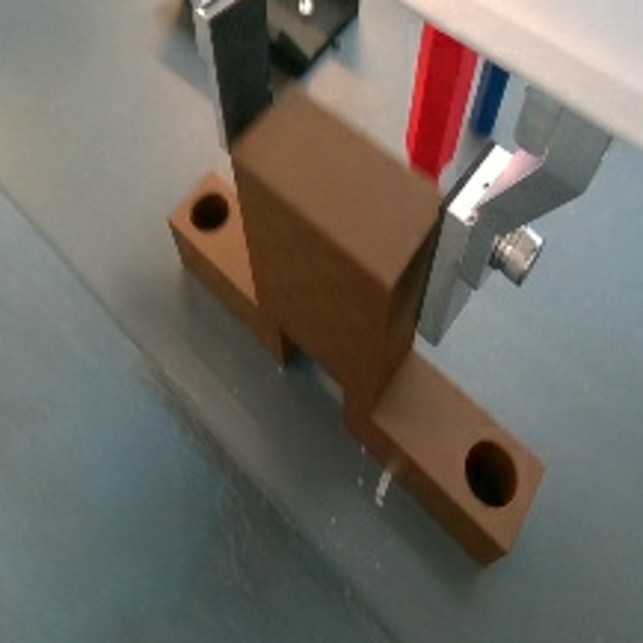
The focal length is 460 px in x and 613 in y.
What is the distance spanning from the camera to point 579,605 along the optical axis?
184 mm

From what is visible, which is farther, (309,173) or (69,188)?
(69,188)

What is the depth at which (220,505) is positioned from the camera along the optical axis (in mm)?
172

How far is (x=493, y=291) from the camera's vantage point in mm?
238

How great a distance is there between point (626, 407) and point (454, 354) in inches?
3.07

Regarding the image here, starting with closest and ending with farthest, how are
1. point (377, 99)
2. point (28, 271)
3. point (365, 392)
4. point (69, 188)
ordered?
point (365, 392) < point (28, 271) < point (69, 188) < point (377, 99)

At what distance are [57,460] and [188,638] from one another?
6.3cm

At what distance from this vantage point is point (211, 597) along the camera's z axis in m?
0.145

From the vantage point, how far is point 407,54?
1.007ft

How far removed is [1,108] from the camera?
0.291 m

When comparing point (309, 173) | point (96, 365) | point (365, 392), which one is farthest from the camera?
point (96, 365)

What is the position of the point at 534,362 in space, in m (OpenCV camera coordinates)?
(0.102, 0.015, 0.223)

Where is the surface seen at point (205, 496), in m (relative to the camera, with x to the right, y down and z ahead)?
(-0.043, 0.049, 0.172)

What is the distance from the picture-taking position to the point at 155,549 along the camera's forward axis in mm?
146

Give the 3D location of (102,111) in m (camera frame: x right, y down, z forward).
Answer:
(-0.141, -0.102, 0.289)

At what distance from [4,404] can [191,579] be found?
80 millimetres

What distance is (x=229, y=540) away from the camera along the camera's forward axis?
0.163 m

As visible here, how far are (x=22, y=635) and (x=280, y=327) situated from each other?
115 millimetres

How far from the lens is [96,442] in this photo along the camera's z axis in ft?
0.537

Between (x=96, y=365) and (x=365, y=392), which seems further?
(x=96, y=365)

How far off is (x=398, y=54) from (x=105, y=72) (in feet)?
0.649

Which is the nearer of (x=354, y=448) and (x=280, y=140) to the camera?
(x=280, y=140)
